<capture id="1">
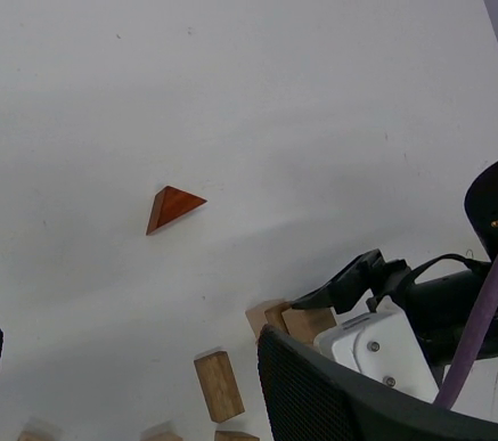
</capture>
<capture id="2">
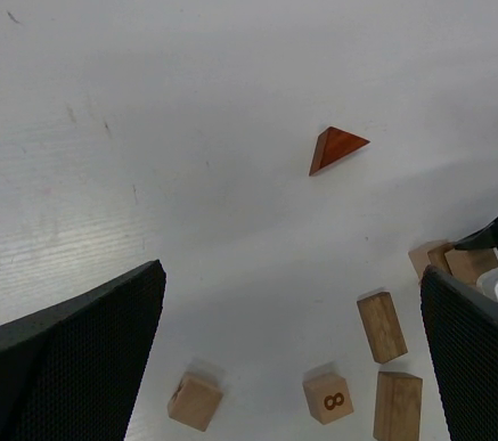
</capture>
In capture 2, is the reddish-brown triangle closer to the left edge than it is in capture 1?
no

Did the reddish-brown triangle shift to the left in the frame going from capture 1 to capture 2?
no

